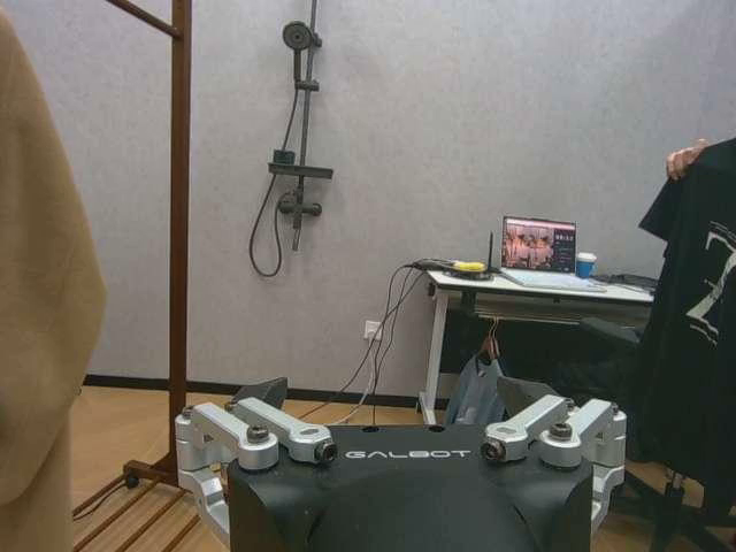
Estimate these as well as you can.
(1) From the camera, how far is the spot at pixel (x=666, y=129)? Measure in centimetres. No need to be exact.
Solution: Approximately 211 centimetres
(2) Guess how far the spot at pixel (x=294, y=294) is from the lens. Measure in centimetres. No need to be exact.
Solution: Approximately 218 centimetres
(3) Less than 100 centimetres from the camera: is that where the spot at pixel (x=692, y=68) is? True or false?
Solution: False
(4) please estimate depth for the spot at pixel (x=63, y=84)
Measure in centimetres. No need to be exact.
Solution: Approximately 196 centimetres
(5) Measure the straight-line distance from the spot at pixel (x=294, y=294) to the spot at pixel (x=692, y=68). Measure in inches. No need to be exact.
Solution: Approximately 84 inches
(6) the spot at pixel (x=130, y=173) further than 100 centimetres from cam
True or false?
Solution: True
